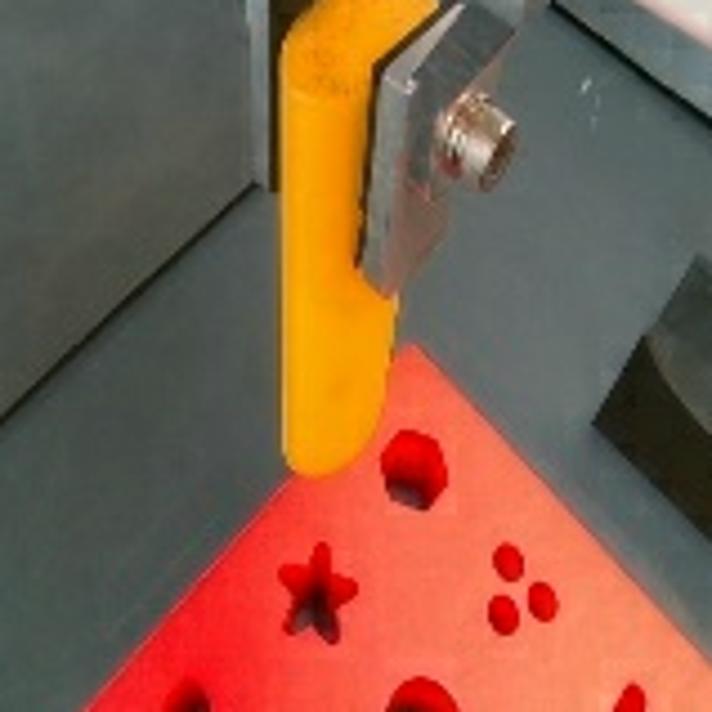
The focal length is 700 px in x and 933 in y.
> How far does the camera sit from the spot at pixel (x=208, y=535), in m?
It's about 0.392 m away.
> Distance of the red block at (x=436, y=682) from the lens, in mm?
Close to 324 mm.
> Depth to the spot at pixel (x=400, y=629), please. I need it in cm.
33.1 cm or so.
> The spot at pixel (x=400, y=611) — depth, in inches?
Roughly 13.1 in.
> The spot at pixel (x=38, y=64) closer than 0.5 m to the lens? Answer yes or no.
Yes.
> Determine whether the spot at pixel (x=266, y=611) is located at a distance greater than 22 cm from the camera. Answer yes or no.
Yes.
